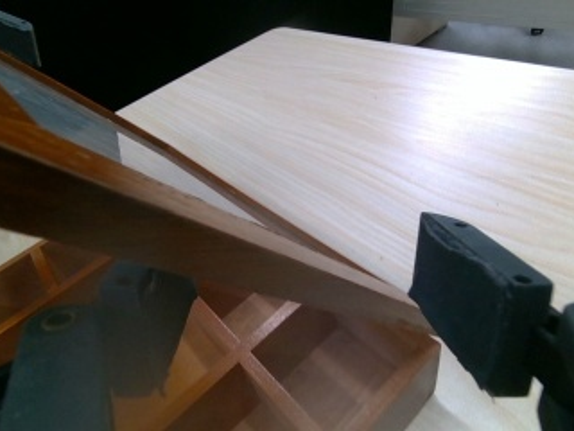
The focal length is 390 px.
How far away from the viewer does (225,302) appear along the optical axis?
26.9 cm

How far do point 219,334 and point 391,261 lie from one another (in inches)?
5.39

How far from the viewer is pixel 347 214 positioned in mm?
320

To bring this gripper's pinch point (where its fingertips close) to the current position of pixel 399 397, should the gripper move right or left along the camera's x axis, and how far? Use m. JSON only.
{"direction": "right", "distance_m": 0.043}

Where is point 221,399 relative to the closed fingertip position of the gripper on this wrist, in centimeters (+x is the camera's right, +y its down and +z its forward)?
(-3.7, 8.3, 7.8)

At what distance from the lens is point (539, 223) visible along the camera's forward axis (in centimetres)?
27.5

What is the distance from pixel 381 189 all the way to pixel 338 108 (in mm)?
151

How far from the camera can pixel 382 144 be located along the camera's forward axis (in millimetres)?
379

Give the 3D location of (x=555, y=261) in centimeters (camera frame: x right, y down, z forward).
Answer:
(17.0, 2.9, 25.2)

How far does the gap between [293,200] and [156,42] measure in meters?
0.747

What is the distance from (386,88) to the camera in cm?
45.6

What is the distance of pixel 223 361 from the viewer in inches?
7.40

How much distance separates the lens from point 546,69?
16.38 inches

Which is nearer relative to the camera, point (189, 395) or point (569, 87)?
point (189, 395)

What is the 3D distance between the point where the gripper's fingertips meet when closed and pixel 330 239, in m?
0.194

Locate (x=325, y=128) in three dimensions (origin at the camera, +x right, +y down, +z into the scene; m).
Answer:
(0.041, -0.094, 0.422)

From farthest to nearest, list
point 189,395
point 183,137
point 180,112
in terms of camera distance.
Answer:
point 180,112
point 183,137
point 189,395

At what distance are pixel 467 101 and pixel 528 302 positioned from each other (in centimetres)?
39.0

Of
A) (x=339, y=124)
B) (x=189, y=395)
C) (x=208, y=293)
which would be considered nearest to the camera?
(x=189, y=395)

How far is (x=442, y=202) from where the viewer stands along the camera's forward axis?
1.014 ft

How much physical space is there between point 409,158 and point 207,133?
241 millimetres

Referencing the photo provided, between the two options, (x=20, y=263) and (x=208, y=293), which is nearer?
(x=208, y=293)

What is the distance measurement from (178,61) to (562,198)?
0.895 meters

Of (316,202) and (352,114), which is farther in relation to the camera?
(352,114)

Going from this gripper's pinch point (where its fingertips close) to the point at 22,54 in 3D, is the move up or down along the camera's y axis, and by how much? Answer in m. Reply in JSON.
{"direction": "up", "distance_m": 0.109}

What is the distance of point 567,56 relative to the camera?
165.8cm

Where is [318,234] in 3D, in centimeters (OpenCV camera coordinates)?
(2.5, 1.5, 31.1)
